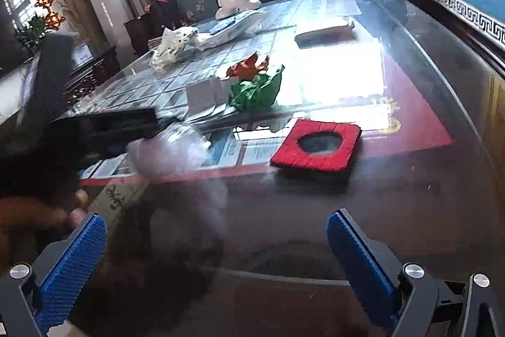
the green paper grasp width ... 6.3 cm.
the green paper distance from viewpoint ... 31.1 cm.
